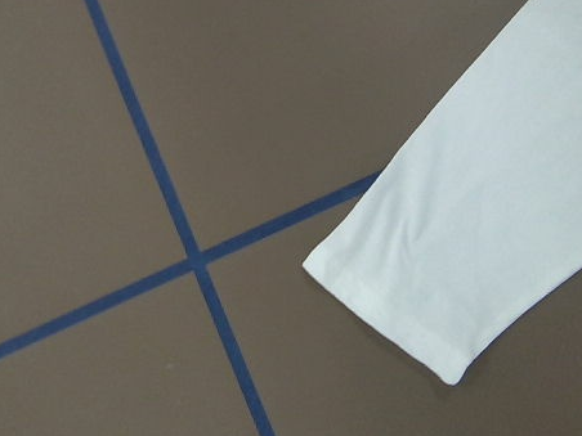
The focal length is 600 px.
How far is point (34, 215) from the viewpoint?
0.443 meters

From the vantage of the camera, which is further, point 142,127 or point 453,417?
point 142,127

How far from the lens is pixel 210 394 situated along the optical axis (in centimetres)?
42.7

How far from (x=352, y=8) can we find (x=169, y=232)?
0.706ft

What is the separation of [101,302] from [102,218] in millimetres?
62

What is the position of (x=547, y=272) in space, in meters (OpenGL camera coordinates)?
(0.176, -0.037, -0.420)

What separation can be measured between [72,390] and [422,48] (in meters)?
0.356

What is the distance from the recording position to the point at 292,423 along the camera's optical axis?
0.423 meters

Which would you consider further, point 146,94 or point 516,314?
point 146,94

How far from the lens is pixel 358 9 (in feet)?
1.458

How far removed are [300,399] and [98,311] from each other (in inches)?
6.25

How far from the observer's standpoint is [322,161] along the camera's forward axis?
436mm

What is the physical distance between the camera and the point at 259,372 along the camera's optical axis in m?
0.427

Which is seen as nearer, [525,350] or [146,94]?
[525,350]

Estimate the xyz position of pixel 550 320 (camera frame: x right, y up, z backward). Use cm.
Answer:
(17.6, -7.0, -41.8)

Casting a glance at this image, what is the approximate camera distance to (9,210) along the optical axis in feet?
1.458

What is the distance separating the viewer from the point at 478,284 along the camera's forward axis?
422 mm

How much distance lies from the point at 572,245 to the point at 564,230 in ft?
0.035

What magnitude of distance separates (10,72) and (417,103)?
31.2cm

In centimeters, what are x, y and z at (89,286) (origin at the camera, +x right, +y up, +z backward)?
(-14.8, -5.0, -43.7)

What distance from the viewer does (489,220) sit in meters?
0.426
